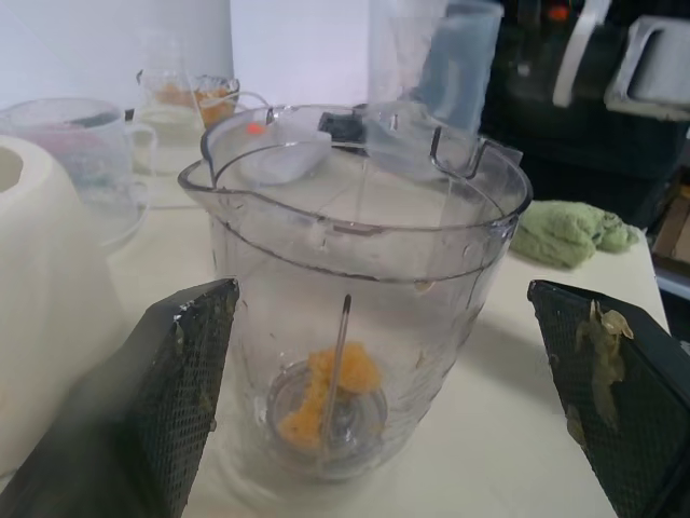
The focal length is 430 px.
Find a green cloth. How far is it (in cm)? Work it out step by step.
Pixel: (559, 234)
Endpoints: (566, 267), (587, 204)
Size in pixels = √((587 − 566)² + (267 − 204)²) = 66 px
Real size ≈ 7.3 cm
Depth = focal length × real size ÷ size in pixels = 430 × 7.3 ÷ 66 = 47.6 cm
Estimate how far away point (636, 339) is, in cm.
6.7
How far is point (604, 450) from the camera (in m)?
0.073
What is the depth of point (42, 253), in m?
0.182
